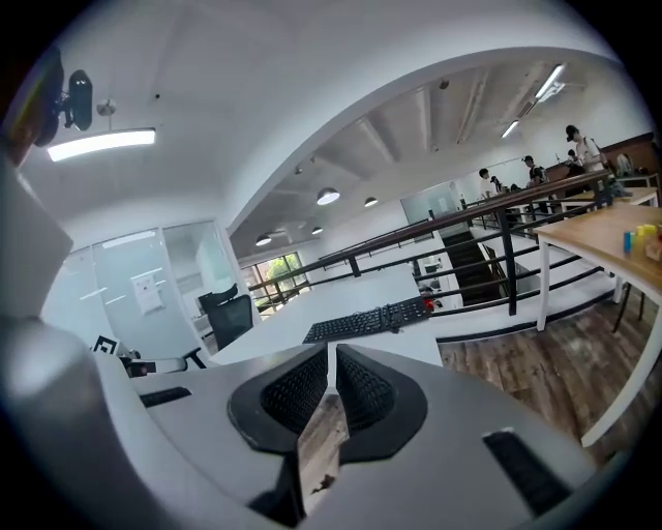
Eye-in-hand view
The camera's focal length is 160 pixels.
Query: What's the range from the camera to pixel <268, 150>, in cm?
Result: About 149.4cm.
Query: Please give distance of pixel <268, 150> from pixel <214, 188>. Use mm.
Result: ~1501mm
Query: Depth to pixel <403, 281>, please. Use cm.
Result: Depth: 78.9cm.
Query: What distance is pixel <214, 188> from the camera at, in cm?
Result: Roughly 219.8cm from the viewpoint.
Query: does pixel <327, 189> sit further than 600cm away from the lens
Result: no
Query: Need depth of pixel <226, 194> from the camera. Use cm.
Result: Pixel <226, 194> sits about 218.5cm away.
